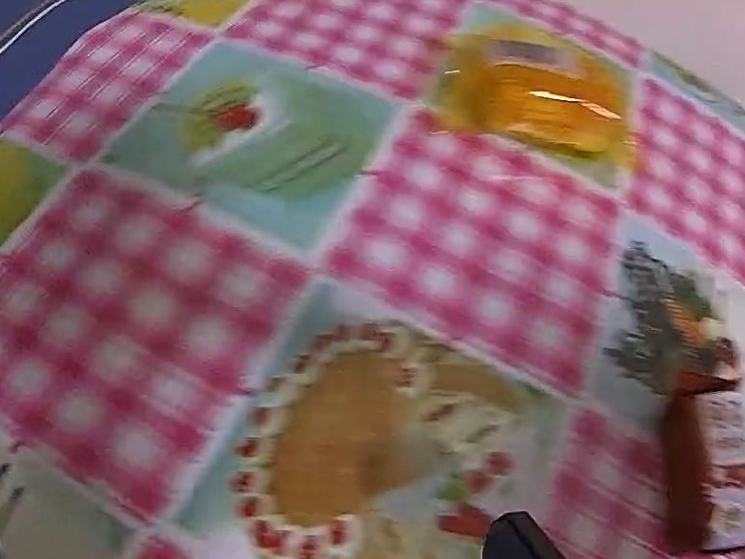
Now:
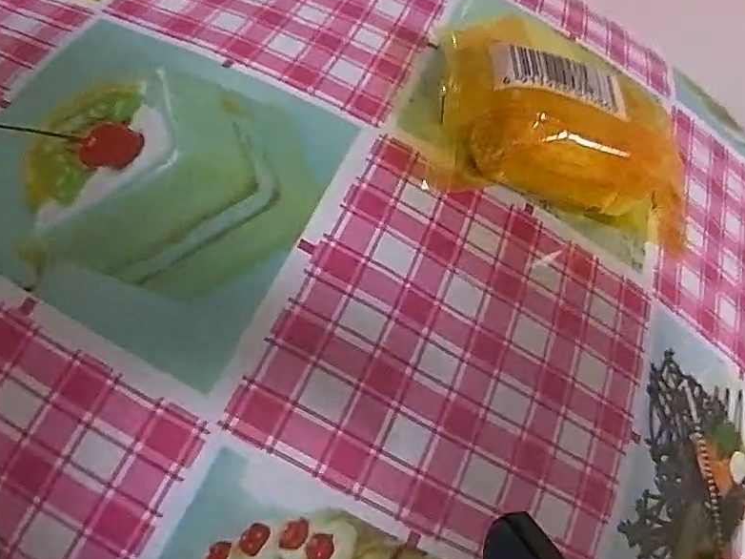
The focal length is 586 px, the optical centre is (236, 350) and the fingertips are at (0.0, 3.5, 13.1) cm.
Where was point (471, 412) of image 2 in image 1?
[483, 270]
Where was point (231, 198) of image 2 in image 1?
[318, 147]
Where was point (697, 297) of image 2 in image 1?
[666, 208]
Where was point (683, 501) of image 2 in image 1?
[663, 345]
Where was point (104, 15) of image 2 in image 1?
[222, 38]
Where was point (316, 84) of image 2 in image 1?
[370, 77]
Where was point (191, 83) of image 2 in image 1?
[286, 80]
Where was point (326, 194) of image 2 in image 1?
[379, 143]
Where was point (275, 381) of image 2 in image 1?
[351, 246]
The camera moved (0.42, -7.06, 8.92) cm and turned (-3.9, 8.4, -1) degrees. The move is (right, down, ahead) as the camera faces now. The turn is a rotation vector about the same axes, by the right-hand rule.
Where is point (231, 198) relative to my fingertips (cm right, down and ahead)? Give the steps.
Same point in image 1: (318, 147)
Lens distortion: too large to triangulate
Estimated depth ~ 18.1 cm
Right of the camera = (x - centre x) * depth / focal length = (231 - 236) * 18.1 / 586 = -0.2 cm
Down from the camera = (y - centre y) * depth / focal length = (198 - 350) * 18.1 / 586 = -4.7 cm
From the fingertips = (right, down, depth) - fingertips = (-0.2, -4.7, 18.1) - (0.0, 3.5, 13.1) = (-0.2, -8.2, 5.0) cm
Would closing now pinch that exact spot? no
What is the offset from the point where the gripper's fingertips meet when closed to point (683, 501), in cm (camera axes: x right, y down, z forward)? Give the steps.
Same point in image 1: (663, 345)
Lens distortion: too large to triangulate
Estimated depth ~ 16.0 cm
Right of the camera ~ 16.1 cm
Down from the camera ~ 5.4 cm
From the fingertips = (right, down, depth) - fingertips = (16.1, 5.4, 16.0) - (0.0, 3.5, 13.1) = (16.1, 1.9, 2.9) cm
Would closing now pinch that exact spot? no
